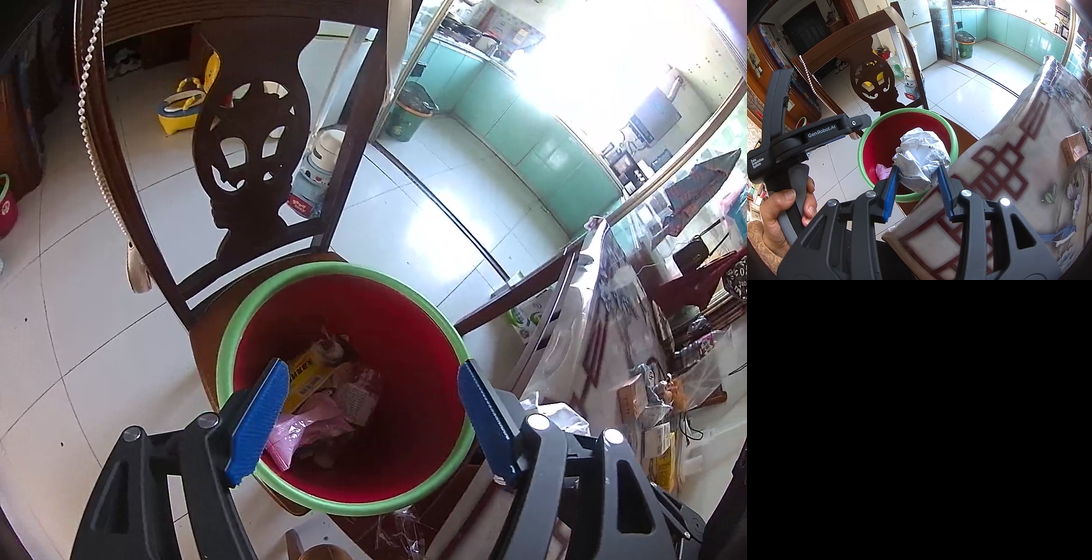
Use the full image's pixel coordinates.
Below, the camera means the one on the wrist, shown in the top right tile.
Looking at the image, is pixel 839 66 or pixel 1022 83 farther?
pixel 839 66

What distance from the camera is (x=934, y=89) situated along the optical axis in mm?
1344

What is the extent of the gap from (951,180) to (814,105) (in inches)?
89.31

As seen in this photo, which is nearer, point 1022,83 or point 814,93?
point 814,93

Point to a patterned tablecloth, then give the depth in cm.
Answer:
(1027, 172), 14.9 cm

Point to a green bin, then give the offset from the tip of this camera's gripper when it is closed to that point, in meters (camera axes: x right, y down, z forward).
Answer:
(965,48), offset (0.633, -1.216, 1.308)

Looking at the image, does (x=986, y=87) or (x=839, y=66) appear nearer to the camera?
(x=986, y=87)

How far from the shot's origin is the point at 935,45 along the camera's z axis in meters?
1.41

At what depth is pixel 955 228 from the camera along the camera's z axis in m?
0.14

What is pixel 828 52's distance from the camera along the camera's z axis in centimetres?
29.1

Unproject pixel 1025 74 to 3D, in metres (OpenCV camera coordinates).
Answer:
(1.454, -0.827, 1.239)

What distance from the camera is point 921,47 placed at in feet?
4.30

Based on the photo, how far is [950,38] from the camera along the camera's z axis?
50.53 inches

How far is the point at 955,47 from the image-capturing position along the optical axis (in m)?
1.38

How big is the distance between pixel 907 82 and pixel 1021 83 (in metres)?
1.48

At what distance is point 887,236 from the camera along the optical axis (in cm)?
14.5

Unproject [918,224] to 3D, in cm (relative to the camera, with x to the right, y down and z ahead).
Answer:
(-0.1, 11.9, 14.6)

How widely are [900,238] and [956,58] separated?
74.28 inches

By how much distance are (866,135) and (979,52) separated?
7.073 feet
